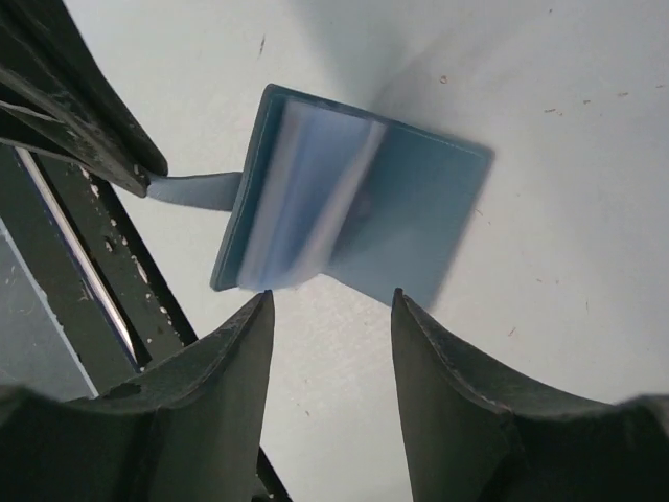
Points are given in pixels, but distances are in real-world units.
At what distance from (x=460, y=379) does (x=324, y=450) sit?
271 mm

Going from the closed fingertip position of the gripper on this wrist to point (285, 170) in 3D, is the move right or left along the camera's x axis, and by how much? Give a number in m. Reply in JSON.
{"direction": "left", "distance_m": 0.020}

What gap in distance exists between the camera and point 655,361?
22.8cm

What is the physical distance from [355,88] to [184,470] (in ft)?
0.79

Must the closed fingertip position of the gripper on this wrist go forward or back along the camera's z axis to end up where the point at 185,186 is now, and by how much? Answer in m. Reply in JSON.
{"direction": "forward", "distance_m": 0.034}

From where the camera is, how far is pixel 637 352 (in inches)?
9.07

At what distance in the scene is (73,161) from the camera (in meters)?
0.17

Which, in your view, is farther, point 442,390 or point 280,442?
point 280,442

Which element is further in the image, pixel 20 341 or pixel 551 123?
pixel 20 341

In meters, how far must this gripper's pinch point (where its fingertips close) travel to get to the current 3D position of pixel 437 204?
0.13

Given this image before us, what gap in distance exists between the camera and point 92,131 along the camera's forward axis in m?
0.15

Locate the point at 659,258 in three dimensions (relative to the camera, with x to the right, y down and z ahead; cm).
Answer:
(15.9, 0.4, 21.9)

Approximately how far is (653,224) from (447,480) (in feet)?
0.67

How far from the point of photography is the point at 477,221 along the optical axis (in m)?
0.25

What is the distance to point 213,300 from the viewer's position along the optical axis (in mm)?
336

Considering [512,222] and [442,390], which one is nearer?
[442,390]

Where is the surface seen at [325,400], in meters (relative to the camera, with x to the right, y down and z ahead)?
(-0.006, 0.104, 0.313)

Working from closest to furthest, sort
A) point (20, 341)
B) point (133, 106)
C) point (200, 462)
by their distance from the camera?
point (200, 462)
point (133, 106)
point (20, 341)

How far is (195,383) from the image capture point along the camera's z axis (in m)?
0.08

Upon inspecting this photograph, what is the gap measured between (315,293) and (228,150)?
11.3 cm

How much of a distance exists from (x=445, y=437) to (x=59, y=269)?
408 mm

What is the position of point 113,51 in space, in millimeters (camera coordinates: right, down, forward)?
(-163, -146, 329)

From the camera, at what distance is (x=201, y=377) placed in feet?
0.26

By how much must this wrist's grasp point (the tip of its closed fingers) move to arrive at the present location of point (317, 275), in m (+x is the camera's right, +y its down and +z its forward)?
(-0.010, -0.001, 0.144)

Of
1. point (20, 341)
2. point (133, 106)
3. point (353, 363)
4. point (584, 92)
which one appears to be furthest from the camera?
point (20, 341)

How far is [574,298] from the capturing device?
0.24 meters

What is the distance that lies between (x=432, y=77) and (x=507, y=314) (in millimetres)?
137
